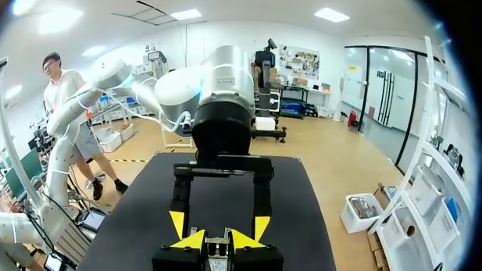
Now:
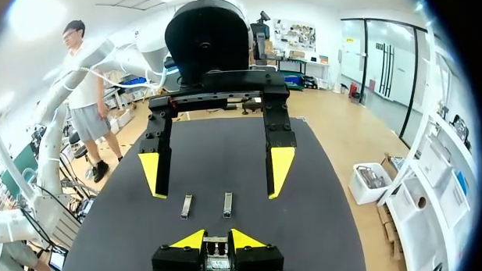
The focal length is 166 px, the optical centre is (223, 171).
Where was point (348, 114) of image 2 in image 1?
[345, 143]
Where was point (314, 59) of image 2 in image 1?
[316, 87]
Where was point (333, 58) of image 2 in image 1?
[334, 87]
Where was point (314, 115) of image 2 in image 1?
[312, 145]
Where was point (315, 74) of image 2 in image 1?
[316, 102]
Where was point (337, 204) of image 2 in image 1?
[319, 241]
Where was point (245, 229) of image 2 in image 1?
hidden
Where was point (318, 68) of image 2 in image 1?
[319, 96]
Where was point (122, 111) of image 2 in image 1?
[126, 125]
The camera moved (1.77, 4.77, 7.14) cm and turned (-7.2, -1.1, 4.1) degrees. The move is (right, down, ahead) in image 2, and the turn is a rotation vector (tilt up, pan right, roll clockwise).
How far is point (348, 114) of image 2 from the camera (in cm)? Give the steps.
In image 1: (345, 143)
Lens distortion: too large to triangulate
Depth by eye ≈ 208.8 cm
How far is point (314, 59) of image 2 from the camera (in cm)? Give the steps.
In image 1: (316, 87)
Lens distortion: too large to triangulate
Depth by eye ≈ 262.7 cm
